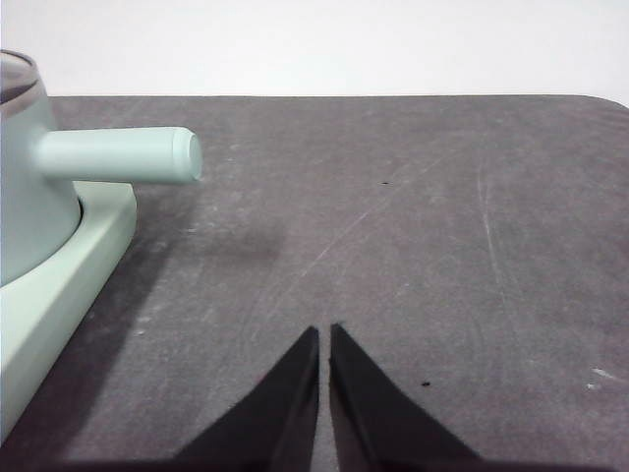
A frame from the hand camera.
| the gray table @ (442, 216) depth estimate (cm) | 40 |
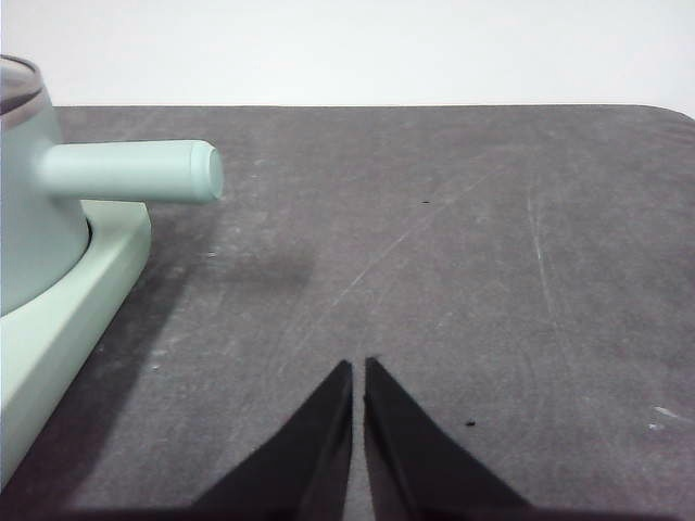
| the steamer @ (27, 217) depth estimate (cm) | 23 |
